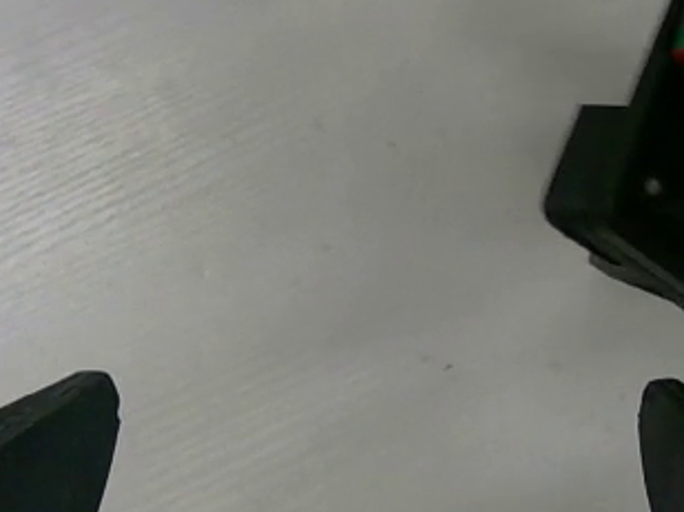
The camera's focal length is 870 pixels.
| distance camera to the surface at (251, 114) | 0.28 metres. |
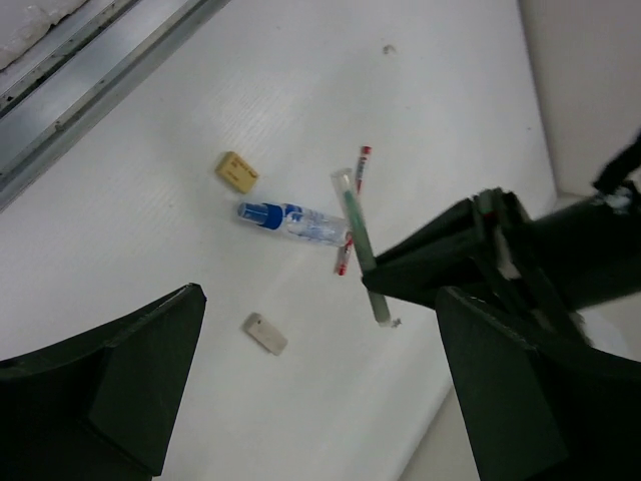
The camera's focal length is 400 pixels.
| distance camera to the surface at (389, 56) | 0.44 metres. |
